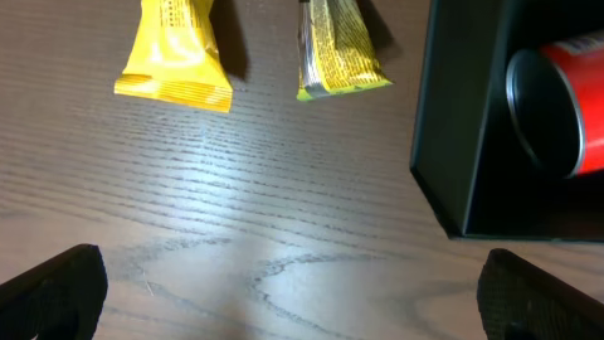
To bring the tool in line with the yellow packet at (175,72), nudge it left.
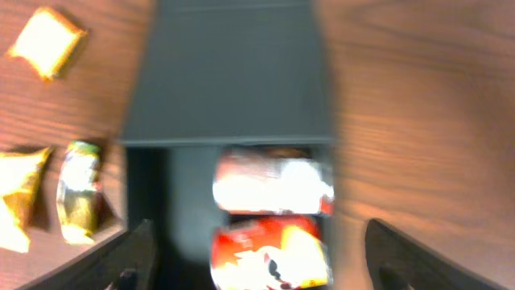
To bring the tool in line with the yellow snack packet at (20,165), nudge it left.
